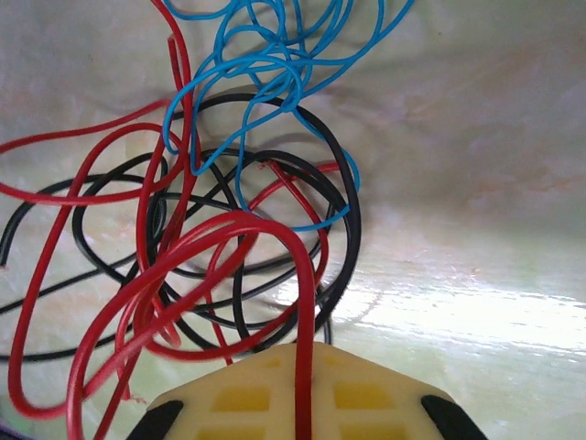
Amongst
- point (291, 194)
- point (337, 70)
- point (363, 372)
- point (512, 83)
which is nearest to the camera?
point (363, 372)

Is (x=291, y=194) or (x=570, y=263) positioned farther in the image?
(x=291, y=194)

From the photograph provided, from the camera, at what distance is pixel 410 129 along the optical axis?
0.131m

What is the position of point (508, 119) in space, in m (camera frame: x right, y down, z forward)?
(0.071, -0.034, 0.117)

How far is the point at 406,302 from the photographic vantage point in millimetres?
146

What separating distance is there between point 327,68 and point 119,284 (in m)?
0.176

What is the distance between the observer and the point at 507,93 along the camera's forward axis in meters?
0.116

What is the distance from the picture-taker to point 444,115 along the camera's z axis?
0.125m

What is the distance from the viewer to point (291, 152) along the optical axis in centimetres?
15.2

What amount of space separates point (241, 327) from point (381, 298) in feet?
0.215

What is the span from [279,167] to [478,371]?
0.377 feet

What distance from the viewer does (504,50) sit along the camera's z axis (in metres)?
0.114

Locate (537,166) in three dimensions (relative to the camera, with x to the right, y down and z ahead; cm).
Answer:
(8.0, -1.8, 11.7)

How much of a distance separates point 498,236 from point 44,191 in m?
0.254

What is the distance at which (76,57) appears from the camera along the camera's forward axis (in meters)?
0.190

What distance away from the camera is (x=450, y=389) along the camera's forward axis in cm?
14.7

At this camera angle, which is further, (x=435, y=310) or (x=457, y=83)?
(x=435, y=310)
